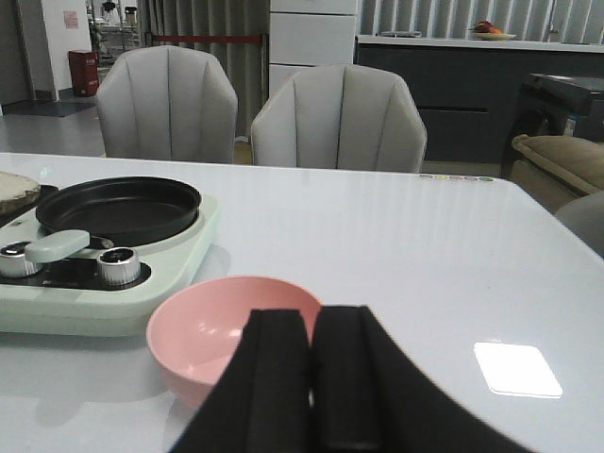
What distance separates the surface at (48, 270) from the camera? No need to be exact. 40cm.
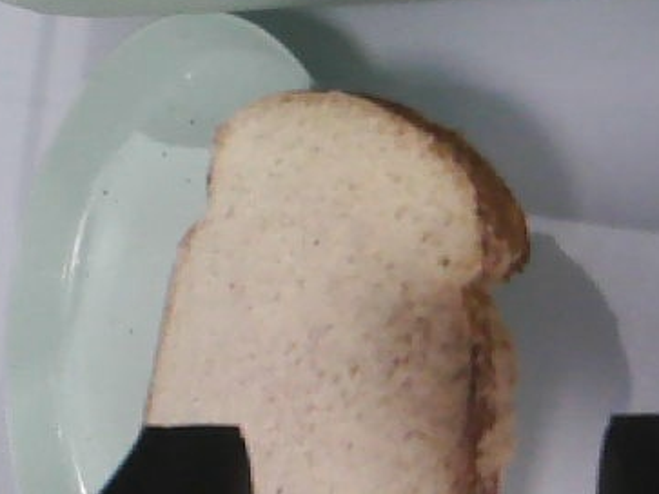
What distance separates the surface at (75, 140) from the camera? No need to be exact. 31cm.
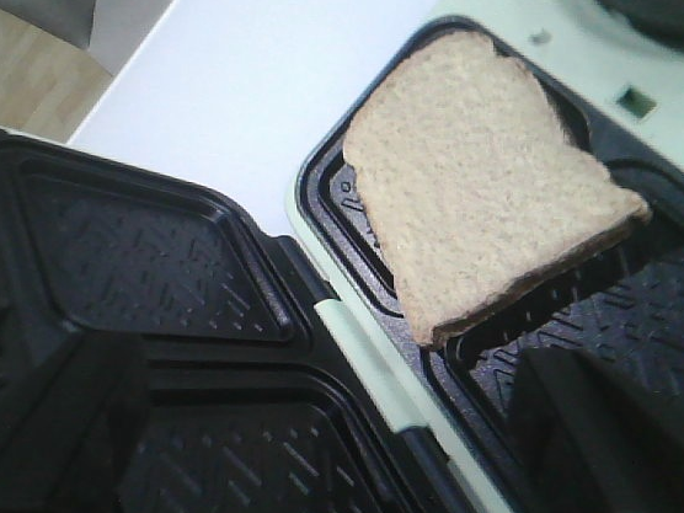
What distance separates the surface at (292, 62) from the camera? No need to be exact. 47cm.
